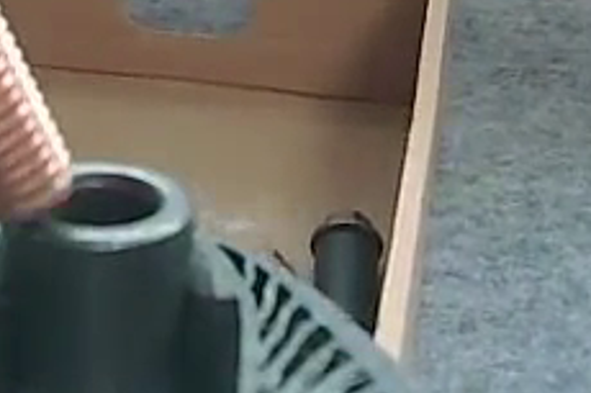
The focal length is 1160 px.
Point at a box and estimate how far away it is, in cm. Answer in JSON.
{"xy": [263, 68], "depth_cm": 40.0}
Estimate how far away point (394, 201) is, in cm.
35.1
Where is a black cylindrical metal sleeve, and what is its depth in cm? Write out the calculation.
Location: (98, 268)
Endpoints: (14, 359), (176, 359)
Size in pixels = 176 - 14 = 162 px
Real size ≈ 1.5 cm
Distance from the camera = focal length · real size / size in pixels = 1160 · 1.5 / 162 = 10.7 cm
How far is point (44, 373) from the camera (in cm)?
11.0
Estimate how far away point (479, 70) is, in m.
0.412
